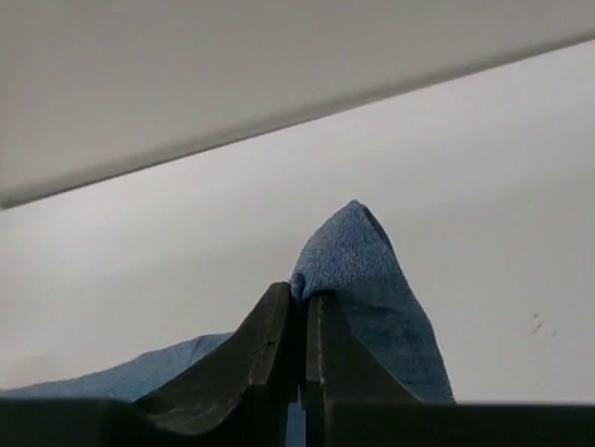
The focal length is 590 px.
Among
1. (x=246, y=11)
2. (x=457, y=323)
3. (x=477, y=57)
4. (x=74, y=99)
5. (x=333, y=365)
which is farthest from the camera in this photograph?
(x=74, y=99)

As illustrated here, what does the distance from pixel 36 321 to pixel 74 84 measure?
0.326 metres

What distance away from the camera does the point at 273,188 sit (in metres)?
0.706

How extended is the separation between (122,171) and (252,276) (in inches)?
12.41

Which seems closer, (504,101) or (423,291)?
(423,291)

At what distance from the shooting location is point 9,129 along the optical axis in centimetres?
77.1

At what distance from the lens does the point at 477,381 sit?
19.90 inches

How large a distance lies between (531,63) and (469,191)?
16.2 cm

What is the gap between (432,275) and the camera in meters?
0.565

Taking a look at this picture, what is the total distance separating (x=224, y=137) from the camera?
0.779 meters

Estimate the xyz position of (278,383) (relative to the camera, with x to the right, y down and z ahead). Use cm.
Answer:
(-0.3, 2.6, 9.6)

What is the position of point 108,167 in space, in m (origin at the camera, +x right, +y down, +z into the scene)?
(-0.270, -0.081, 0.856)

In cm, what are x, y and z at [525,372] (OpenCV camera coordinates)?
(19.4, 12.7, 49.0)

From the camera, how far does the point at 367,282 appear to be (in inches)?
5.37

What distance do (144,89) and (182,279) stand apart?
227mm

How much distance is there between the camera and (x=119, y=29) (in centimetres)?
60.3

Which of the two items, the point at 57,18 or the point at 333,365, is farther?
the point at 57,18

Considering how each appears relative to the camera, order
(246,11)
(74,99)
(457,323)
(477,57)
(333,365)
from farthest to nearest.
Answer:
(74,99) > (477,57) > (246,11) > (457,323) > (333,365)

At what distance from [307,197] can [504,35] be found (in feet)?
0.892

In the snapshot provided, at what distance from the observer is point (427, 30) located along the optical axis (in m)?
0.594

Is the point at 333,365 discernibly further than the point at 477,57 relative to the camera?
No

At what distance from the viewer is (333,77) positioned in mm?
663

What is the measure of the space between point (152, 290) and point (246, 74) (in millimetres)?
283
